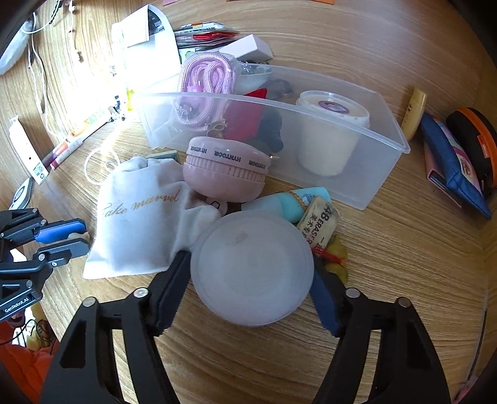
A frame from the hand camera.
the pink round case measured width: 3.8 cm.
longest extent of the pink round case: 5.5 cm.
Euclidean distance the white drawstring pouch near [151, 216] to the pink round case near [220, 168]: 5.1 cm.
